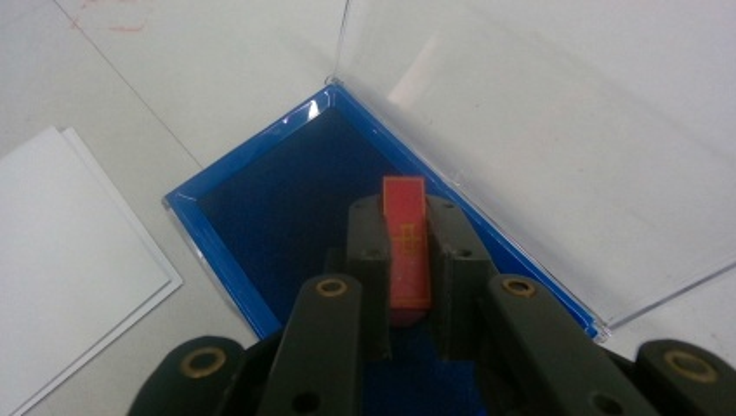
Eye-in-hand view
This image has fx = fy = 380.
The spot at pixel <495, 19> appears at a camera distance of 7.5 inches.
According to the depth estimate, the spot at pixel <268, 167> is 5.7 inches from the camera.
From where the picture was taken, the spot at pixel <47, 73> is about 7.7 inches away.
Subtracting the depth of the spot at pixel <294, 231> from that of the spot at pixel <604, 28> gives 2.0 inches.
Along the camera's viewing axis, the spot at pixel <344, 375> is 2.0 inches out.
